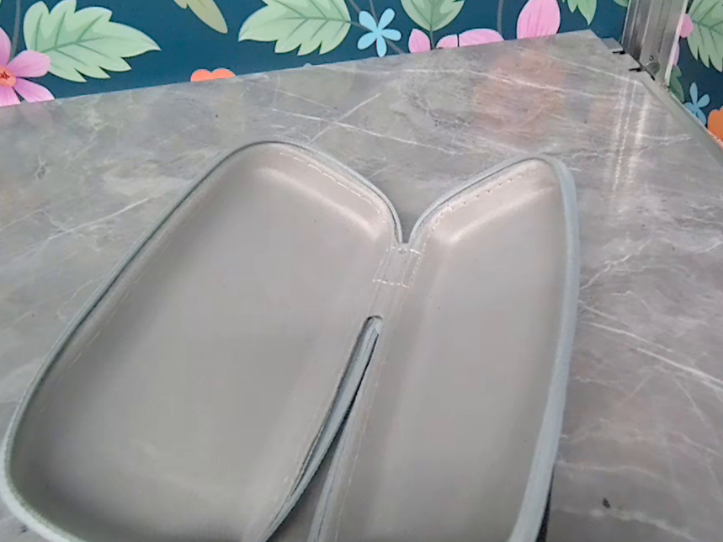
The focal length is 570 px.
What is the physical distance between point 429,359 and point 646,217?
6.33 inches

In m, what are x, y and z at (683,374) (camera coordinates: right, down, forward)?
(0.133, 0.039, 0.212)

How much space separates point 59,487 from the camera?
0.163 meters

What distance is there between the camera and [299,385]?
0.214 meters

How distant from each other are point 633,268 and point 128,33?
13.73 inches

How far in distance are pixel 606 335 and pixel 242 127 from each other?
257mm

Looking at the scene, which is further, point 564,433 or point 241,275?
point 241,275

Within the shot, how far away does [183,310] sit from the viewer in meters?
0.208

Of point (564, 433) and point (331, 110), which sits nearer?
point (564, 433)

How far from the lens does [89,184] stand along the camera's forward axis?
1.149 ft

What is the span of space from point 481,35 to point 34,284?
1.071 feet

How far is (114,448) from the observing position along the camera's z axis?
17.8 cm

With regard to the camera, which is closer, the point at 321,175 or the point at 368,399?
the point at 368,399

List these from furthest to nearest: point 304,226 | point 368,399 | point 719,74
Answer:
point 719,74
point 304,226
point 368,399

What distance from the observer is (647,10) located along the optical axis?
407mm

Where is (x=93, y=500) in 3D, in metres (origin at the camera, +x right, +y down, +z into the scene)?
(-0.072, 0.060, 0.167)

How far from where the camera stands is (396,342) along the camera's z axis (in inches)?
9.08

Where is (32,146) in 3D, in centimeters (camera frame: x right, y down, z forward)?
(-19.7, -6.9, 39.3)

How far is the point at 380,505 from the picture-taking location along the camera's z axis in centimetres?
18.8

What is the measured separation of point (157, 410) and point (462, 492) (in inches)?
3.95

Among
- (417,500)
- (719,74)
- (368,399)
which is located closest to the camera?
(417,500)

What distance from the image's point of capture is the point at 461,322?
0.222 m

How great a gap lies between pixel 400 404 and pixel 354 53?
29.2 centimetres
